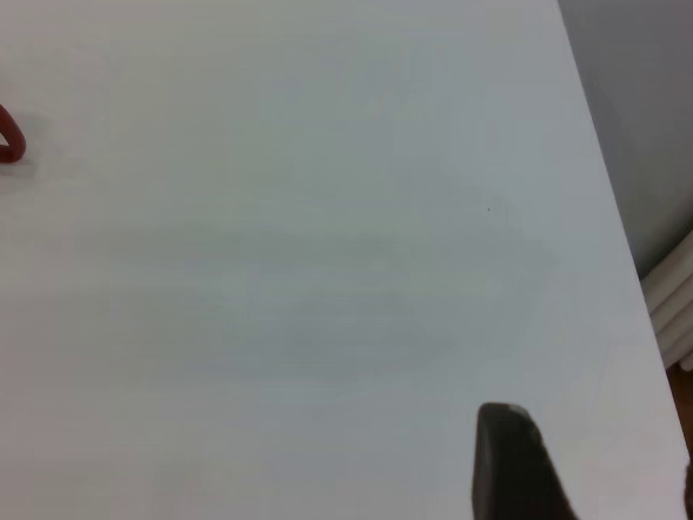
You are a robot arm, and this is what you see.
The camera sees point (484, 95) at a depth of 63.1 cm.
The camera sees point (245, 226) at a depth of 53.8 cm.
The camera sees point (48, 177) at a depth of 54.1 cm.
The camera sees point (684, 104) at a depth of 95.9 cm.
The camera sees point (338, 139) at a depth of 59.0 cm.
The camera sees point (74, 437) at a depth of 44.5 cm.
